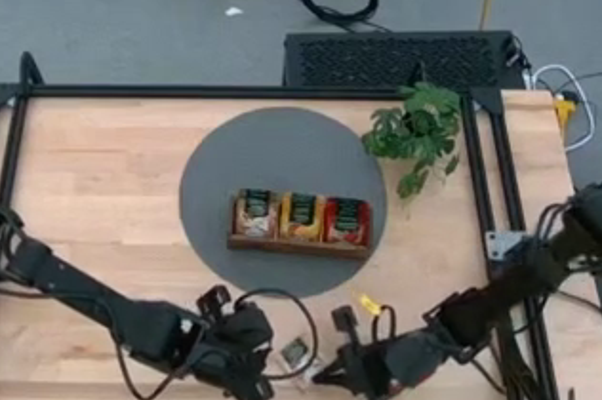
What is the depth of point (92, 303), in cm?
70.7
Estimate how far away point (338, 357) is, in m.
0.873
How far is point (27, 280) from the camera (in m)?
0.667
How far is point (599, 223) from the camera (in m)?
0.662
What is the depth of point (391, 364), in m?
0.847
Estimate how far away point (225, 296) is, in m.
0.898
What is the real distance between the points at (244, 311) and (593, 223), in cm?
43.9
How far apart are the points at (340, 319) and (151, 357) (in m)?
0.289
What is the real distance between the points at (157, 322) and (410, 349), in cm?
32.3
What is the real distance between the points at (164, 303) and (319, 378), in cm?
29.6
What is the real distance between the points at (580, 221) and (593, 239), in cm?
2.3
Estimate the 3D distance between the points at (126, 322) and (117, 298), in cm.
3.2
